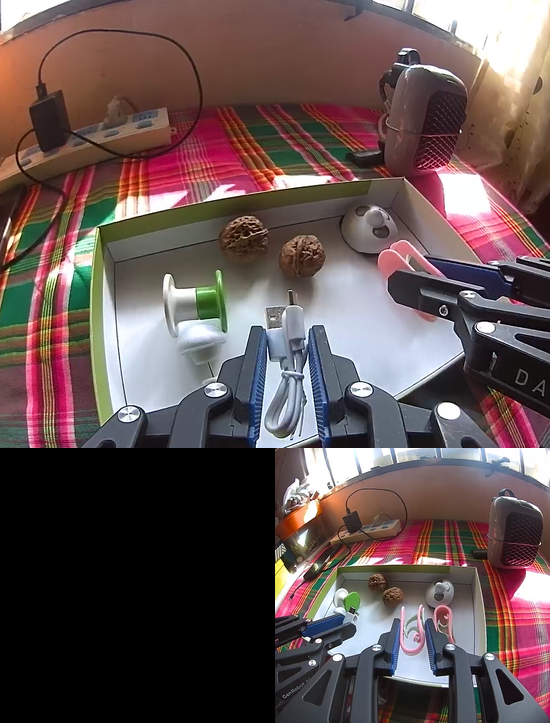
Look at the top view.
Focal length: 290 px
How much further from the lens than the spot at column 295, row 378 is the spot at column 375, row 162?
a) 46.1 centimeters
b) 21.2 centimeters
=> b
The spot at column 225, row 346 — depth?
a) 5.3 centimeters
b) 14.2 centimeters
c) 3.3 centimeters
d) 8.7 centimeters
=> b
What depth does the camera see the spot at column 87, row 194 at?
a) 23.8 centimeters
b) 84.4 centimeters
c) 44.8 centimeters
d) 158.9 centimeters
=> a
The spot at column 278, row 95 and the spot at column 226, row 124: which of them is farther from the lens?
a) the spot at column 226, row 124
b) the spot at column 278, row 95
=> b
